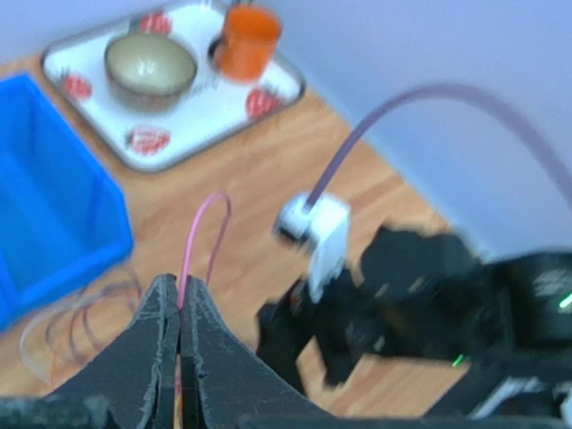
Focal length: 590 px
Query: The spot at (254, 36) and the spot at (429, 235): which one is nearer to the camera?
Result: The spot at (429, 235) is closest.
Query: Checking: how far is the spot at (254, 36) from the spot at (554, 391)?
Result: My estimate is 63.2 cm.
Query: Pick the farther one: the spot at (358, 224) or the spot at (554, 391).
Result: The farther one is the spot at (358, 224).
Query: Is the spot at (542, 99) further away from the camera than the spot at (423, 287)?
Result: Yes
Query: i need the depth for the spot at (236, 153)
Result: Roughly 84.1 cm.
